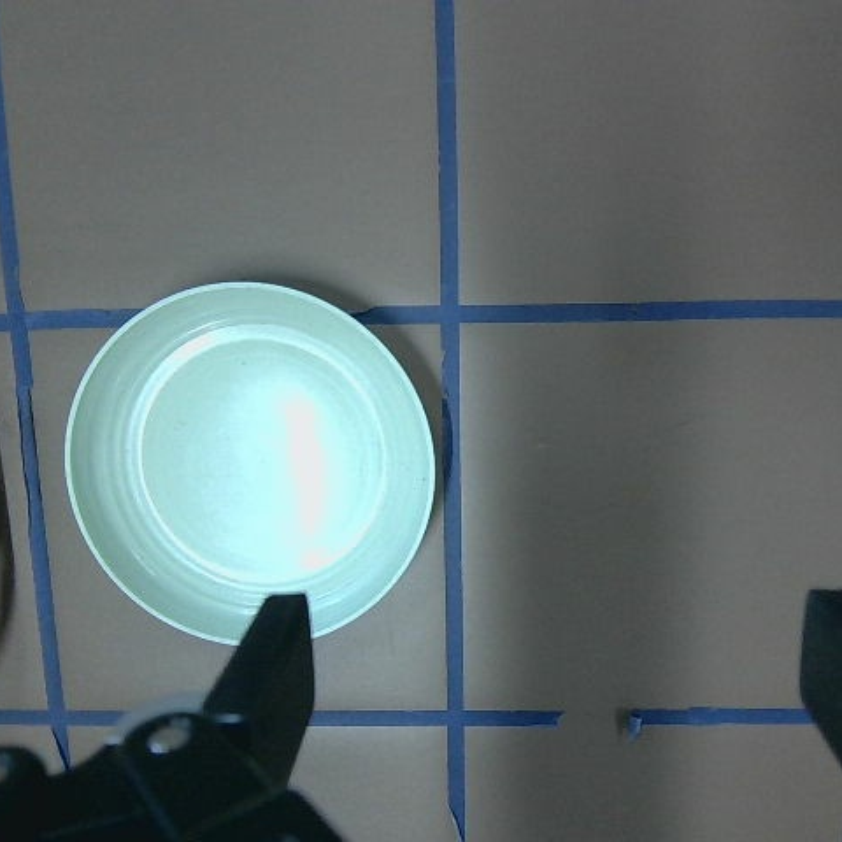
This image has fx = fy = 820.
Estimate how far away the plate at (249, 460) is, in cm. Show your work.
Actual size ≈ 19.5 cm
Opposite edges: (67, 476), (433, 445)
Apparent size = √((433 − 67)² + (476 − 445)²) = 367 px
Depth = focal length × actual size / apparent size = 820 × 19.5 / 367 = 43.6 cm
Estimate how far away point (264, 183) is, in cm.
43.3
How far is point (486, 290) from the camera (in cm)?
44.0
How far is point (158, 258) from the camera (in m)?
0.441
